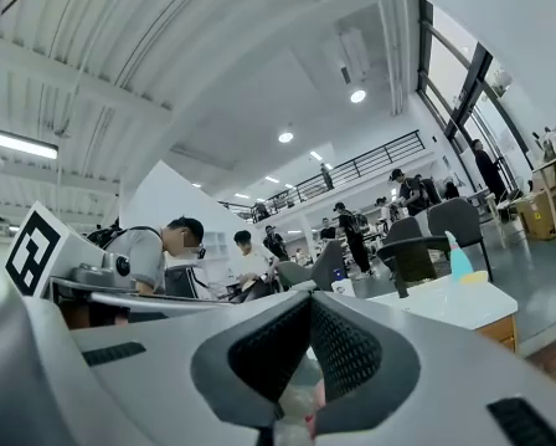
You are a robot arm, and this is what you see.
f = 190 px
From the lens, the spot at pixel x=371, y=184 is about 542 cm away.
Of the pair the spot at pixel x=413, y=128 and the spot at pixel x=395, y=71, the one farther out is the spot at pixel x=413, y=128.
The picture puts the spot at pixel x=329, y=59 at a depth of 347 cm.
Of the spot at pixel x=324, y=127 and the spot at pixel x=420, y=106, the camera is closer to the spot at pixel x=420, y=106.
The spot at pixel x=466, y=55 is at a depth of 138 cm.
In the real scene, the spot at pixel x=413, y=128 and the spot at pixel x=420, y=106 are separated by 81 cm, point to point.
